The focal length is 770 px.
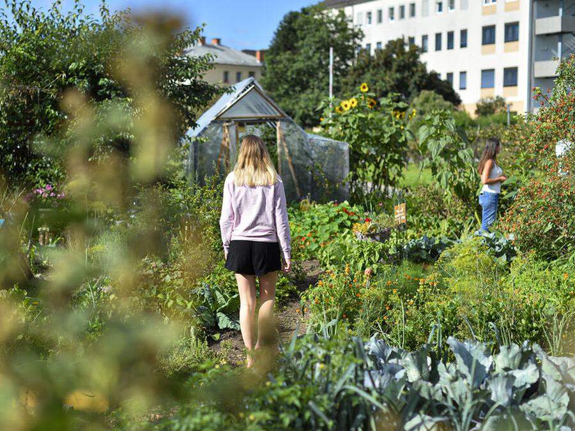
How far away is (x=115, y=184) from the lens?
1187mm

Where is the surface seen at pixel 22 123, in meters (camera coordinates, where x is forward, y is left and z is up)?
(8.01, 2.81, 0.97)

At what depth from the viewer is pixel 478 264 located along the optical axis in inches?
237

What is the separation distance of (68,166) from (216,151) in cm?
916

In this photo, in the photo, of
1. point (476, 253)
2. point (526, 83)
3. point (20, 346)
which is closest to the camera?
point (20, 346)

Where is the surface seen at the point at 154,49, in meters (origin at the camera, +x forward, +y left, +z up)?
(2.51, 0.44, 0.55)

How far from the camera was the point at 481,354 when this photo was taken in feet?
10.2

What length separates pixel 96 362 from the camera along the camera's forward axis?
2.20 ft

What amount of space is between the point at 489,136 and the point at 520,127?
5.06 meters

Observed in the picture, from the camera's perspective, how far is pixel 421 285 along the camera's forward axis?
5.41 meters

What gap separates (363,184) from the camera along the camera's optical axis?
11.8 meters

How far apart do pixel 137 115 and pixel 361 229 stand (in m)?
5.20

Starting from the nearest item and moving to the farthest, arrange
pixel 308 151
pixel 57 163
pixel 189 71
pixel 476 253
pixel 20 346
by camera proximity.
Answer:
pixel 20 346
pixel 57 163
pixel 476 253
pixel 189 71
pixel 308 151

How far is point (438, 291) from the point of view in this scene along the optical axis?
562 cm

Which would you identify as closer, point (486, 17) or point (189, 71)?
point (189, 71)

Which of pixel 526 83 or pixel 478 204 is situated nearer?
pixel 478 204

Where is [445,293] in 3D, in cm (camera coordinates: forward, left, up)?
(539, -109, -54)

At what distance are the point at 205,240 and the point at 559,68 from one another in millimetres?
3335

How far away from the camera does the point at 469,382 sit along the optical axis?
114 inches

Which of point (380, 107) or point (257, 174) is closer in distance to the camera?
point (257, 174)

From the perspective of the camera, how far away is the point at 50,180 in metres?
2.28

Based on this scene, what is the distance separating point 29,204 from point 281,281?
17.7ft

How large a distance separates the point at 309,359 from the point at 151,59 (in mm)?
3026
